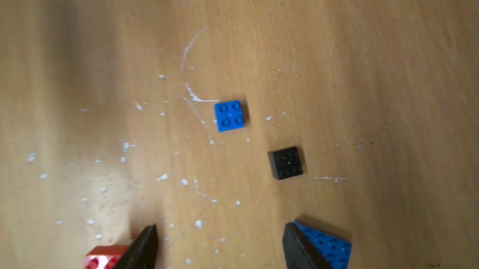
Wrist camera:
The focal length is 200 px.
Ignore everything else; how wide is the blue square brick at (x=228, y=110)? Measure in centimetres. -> 3.2 cm
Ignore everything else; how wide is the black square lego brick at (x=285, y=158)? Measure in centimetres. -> 3.5 cm
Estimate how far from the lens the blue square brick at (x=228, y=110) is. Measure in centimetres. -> 24.2 cm
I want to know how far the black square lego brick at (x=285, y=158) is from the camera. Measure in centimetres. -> 23.9 cm
